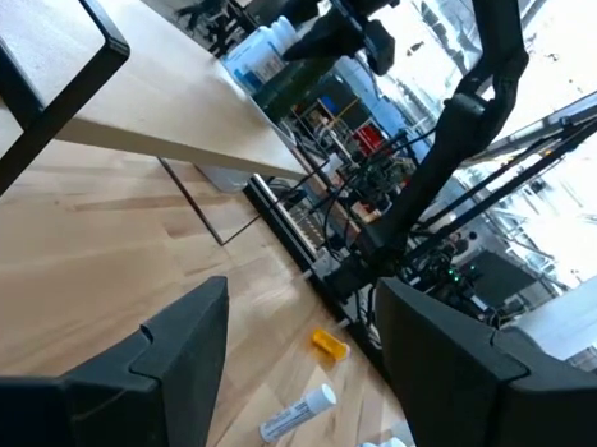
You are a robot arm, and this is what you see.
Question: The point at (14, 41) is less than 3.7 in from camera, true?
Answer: no

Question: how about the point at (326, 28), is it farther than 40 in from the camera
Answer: no

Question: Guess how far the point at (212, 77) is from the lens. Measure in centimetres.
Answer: 41 cm

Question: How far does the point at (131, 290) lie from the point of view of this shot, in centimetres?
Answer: 34 cm

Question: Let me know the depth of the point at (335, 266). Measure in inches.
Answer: 32 in

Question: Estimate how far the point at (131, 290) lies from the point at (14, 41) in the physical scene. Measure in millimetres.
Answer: 237 mm

